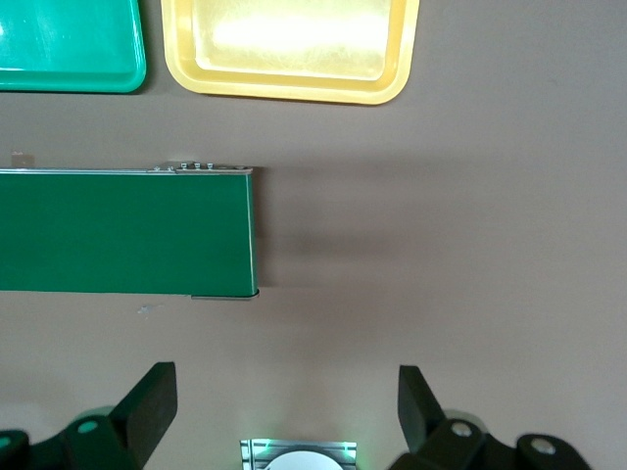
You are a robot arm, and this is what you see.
Q: Quick one: depth of pixel x=504, y=439?
A: Its depth is about 62 centimetres.
Q: Of pixel x=30, y=397 and pixel x=24, y=80, which has the smaller depth?
A: The nearer one is pixel x=24, y=80.
Q: how far pixel x=210, y=160 from pixel x=356, y=301
A: Approximately 27 centimetres.
Q: Which is farther out, pixel x=356, y=301 or pixel x=288, y=139?
A: Looks like pixel x=356, y=301.
Q: Guess how far pixel x=210, y=160 is from the lens.
A: Pixel x=210, y=160 sits about 47 centimetres away.
